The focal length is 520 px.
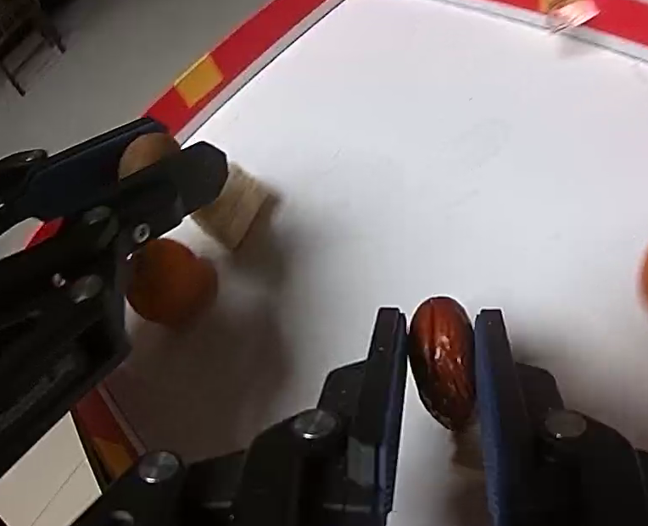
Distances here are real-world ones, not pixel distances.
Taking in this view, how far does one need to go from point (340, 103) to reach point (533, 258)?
0.121 meters

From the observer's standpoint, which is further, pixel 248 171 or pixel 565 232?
pixel 248 171

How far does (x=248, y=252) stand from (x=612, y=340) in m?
0.137

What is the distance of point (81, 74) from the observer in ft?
7.814

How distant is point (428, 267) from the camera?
175mm

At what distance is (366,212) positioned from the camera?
19.7 cm

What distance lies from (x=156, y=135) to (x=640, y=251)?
16.1cm

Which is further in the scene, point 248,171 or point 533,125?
point 248,171

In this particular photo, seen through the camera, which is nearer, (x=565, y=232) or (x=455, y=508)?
(x=455, y=508)

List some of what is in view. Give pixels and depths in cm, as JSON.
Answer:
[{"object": "red date", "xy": [443, 362], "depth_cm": 11.5}]

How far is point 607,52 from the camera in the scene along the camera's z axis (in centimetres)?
19.3

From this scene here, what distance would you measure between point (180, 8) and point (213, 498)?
8.647 feet

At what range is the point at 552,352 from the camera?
14.5cm

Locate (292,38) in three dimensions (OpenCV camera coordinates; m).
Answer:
(-0.022, -0.125, 0.277)

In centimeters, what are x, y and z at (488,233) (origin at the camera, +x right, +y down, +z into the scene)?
(5.6, -1.0, 17.3)

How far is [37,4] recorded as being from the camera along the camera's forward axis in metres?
2.614

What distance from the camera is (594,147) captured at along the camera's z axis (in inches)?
6.82

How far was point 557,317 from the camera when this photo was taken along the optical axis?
0.490 feet
